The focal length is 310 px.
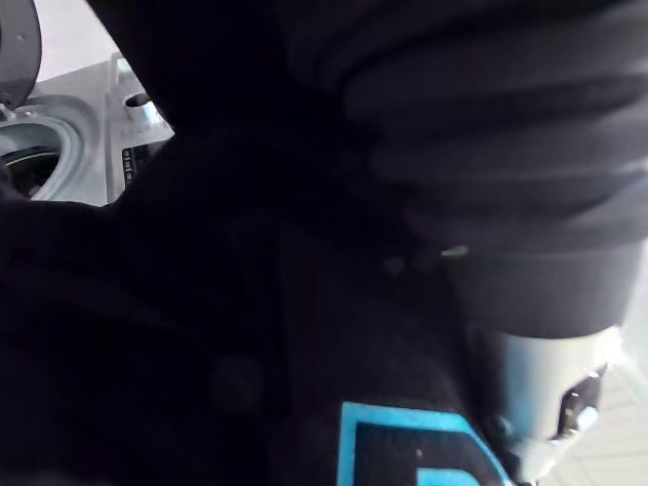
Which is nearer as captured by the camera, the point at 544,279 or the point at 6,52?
the point at 544,279

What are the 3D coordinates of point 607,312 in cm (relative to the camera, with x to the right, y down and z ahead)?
(5.3, 1.3, 5.6)

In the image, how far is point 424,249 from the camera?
76 millimetres

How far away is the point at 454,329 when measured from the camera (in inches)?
2.77

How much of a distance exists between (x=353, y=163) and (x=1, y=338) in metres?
0.106

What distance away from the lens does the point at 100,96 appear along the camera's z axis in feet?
1.827

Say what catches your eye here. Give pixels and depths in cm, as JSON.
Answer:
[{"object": "plain silver cylinder", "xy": [544, 377], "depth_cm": 6.1}]

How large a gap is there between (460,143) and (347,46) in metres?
0.024

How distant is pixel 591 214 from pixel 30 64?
763 millimetres

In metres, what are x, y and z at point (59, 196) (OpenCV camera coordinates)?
(-0.357, -0.062, 0.429)

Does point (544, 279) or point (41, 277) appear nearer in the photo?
point (544, 279)

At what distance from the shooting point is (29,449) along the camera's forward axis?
70 millimetres

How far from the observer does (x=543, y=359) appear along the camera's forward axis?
6.0 cm

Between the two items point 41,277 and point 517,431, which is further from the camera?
point 41,277

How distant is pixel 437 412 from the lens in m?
0.061

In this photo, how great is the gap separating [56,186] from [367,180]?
53.4 cm

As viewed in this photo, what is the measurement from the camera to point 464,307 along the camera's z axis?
0.066 m

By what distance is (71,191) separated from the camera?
16.90 inches
